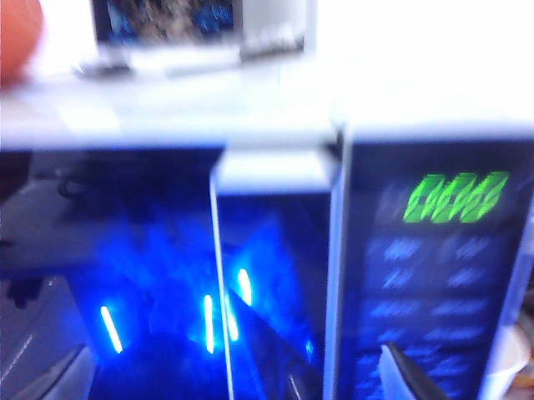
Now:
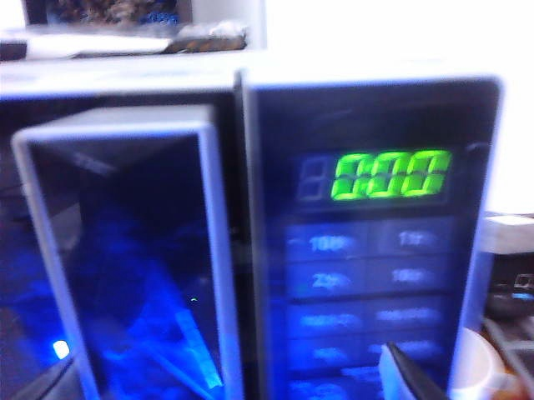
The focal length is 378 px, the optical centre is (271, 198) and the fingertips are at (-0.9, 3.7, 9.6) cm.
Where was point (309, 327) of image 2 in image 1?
[377, 315]
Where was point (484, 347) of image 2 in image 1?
[515, 340]
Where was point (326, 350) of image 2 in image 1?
[391, 332]
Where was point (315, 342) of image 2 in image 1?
[382, 326]
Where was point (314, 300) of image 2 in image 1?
[384, 295]
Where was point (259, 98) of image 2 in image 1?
[356, 151]
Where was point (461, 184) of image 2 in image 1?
[509, 214]
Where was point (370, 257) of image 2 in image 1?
[430, 265]
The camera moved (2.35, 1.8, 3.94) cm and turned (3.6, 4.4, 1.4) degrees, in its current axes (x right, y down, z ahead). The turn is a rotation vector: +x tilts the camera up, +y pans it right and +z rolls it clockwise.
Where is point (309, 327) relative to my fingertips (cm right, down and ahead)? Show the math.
In image 1: (377, 315)
Lens distortion: small
Corrected for the turn = (377, 315) rotated by (-3.6, -4.4, -1.4) degrees = (351, 337)
Parallax in x = 351 − 309 = 42 px
Pixels from centre = 351 − 271 = 80 px
Depth = (focal length × move right − pixels from centre × move ahead) ÷ parallax = (378 × 2.35 − 80 × 3.94) ÷ 42 = (888.3 − 315.2) ÷ 42 = 573.1 ÷ 42 = 13.6 cm
Right of the camera = (x − centre x) × depth ÷ focal length = (309 − 271) × 13.6 ÷ 378 = 1.4 cm
Down from the camera = (y − centre y) × depth ÷ focal length = (327 − 198) × 13.6 ÷ 378 = 4.6 cm
From the fingertips = (right, down, depth) − fingertips = (1.4, 4.6, 13.6) − (-0.9, 3.7, 9.6) = (2.3, 0.9, 4.0) cm
Would closing now pinch that exact spot? no
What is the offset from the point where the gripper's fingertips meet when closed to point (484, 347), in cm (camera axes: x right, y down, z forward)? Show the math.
In image 1: (515, 340)
Lens distortion: small
Corrected for the turn = (515, 340) rotated by (-3.6, -4.4, -1.4) degrees = (485, 355)
Parallax in y = 355 − 347 = 8 px, too small to triangulate
Estimated depth ≈ 26.3 cm
Right of the camera = (x − centre x) × depth ÷ focal length = (484 − 271) × 26.3 ÷ 378 = 14.8 cm
Down from the camera = (y − centre y) × depth ÷ focal length = (347 − 198) × 26.3 ÷ 378 = 10.4 cm
From the fingertips = (right, down, depth) − fingertips = (14.8, 10.4, 26.3) − (-0.9, 3.7, 9.6) = (15.7, 6.7, 16.7) cm
Would closing now pinch that exact spot? no
